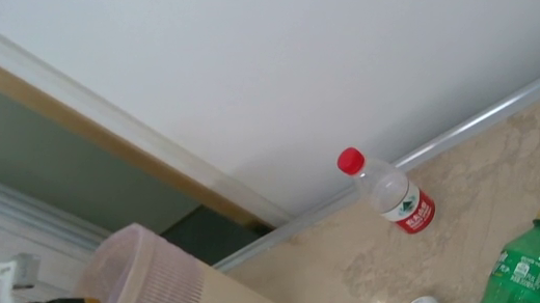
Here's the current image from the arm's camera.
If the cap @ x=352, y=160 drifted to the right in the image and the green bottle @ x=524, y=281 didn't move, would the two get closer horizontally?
Yes
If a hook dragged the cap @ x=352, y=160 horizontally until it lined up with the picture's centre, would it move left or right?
Left
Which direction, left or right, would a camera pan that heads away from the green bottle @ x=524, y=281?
Left
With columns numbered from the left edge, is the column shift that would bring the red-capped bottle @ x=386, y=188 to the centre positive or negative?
Negative
